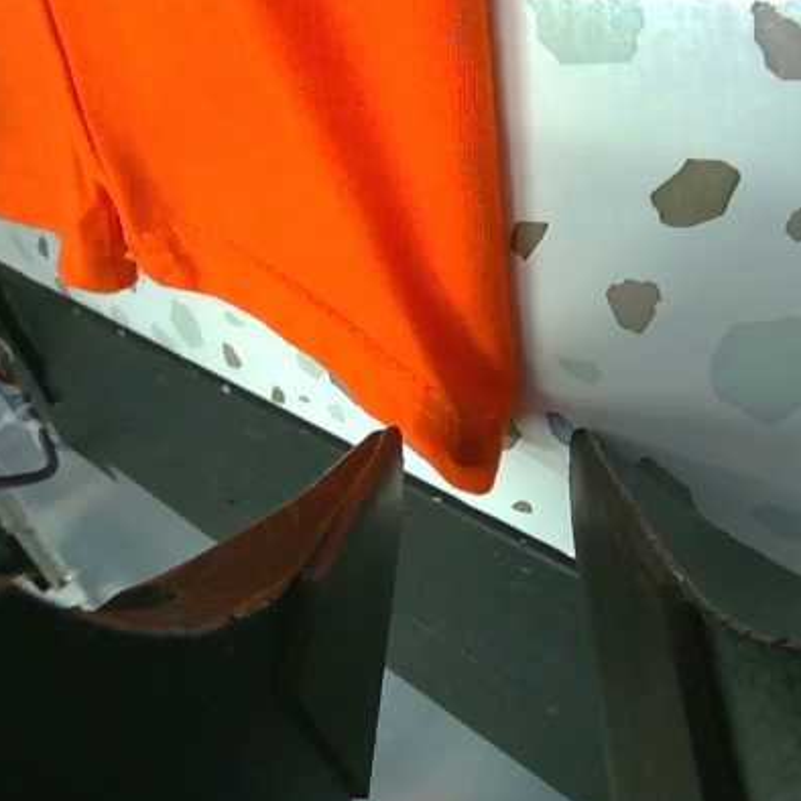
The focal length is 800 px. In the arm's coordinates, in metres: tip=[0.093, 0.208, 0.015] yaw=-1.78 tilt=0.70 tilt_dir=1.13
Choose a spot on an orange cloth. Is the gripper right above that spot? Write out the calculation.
Orange cloth: at (208, 62)
Where the gripper would land: (486, 446)
Offset right in the image ≈ -0.067 m
Offset up in the image ≈ 0.055 m
Image right, in the arm's axes = (cos(yaw), sin(yaw)) = (cos(-1.78), sin(-1.78)) = (-0.208, -0.978)
Image up, in the arm's axes = (-sin(yaw), cos(yaw)) = (0.978, -0.208)
Move = offset right × image right + offset up × image up = -0.067 × (-0.208, -0.978) + 0.055 × (0.978, -0.208) = (0.068, 0.054) m
Target = tip + move = (0.093, 0.208) + (0.068, 0.054) = (0.161, 0.262) m
Length of the move = √(0.068² + 0.054²) = 0.087 m
Lined up (within 0.02 m)? 0.087 ≥ 0.02, so no
